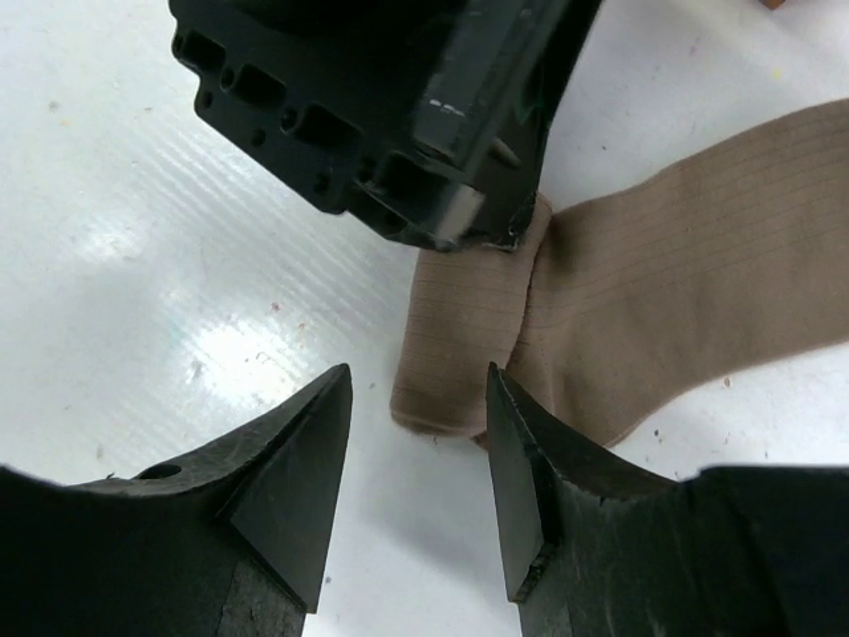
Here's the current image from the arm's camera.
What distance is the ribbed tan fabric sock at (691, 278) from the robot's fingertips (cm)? roughly 11.0 cm
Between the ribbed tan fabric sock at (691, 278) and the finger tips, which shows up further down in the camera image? the finger tips
